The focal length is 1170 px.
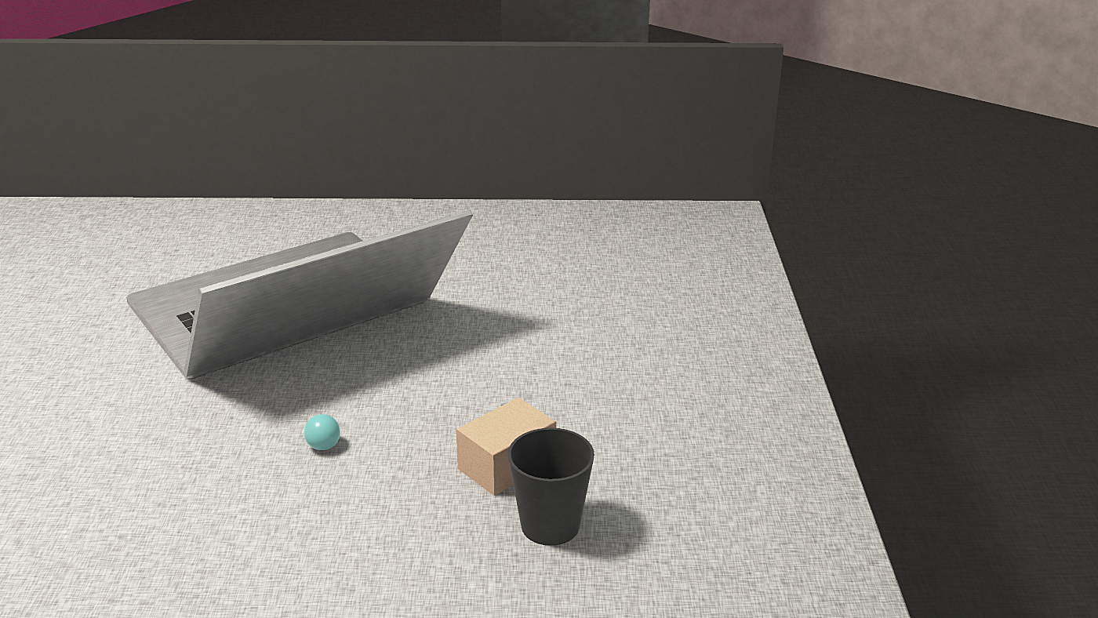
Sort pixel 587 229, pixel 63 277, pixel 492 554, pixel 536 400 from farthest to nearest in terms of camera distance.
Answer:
pixel 587 229 → pixel 63 277 → pixel 536 400 → pixel 492 554

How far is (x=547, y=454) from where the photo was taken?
119.5 centimetres

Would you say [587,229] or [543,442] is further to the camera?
[587,229]

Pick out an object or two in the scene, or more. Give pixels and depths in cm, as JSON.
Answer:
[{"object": "box", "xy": [494, 441], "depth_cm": 122.7}, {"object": "ball", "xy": [321, 432], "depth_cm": 127.9}]

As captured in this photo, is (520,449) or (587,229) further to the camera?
(587,229)

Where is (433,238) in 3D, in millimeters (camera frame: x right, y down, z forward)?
(-140, -86, 1414)

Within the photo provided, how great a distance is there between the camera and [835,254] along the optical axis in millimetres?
3037

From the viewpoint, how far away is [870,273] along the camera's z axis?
2.951 meters

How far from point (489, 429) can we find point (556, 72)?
708 mm

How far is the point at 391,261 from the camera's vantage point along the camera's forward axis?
1414 mm

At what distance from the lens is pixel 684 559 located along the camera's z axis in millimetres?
1155

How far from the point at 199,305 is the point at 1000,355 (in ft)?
6.390

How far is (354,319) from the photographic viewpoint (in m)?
1.520

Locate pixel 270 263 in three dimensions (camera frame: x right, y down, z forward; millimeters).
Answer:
(-393, -64, 1651)

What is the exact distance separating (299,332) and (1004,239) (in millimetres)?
2258

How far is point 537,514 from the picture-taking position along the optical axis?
1.146m

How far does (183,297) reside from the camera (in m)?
1.568

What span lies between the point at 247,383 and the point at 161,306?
22.1 centimetres
